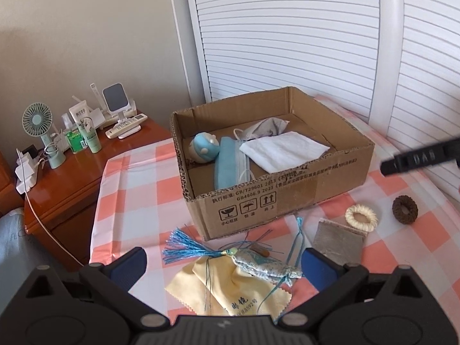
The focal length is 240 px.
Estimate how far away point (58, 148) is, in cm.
61.2
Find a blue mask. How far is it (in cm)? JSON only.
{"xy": [231, 163], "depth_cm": 35.2}
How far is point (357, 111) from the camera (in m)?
0.511
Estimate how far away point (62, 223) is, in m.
0.512
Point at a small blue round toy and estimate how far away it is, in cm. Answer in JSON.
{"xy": [206, 147], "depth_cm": 35.8}
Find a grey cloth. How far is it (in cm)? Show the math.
Position in the image: (267, 126)
Edge pixels: (236, 137), (288, 121)
Size in the image = sqrt((288 - 236)**2 + (137 - 121)**2) = 54 px
Physical size ~ 9.9 cm
Distance from the camera = focal length * physical size / size in the image = 240 * 9.9 / 54 = 44.0 cm
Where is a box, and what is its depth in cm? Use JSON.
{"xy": [269, 182], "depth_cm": 25.8}
